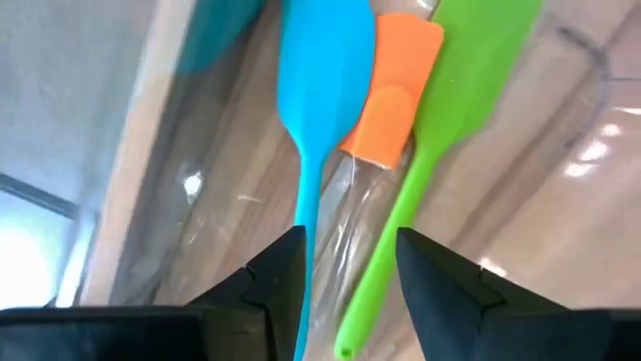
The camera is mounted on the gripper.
**Question:** Estimate the depth separation of the point at x=59, y=215 relative to the blue spoon @ x=323, y=70. Answer in cm.
**Answer:** roughly 4.6 cm

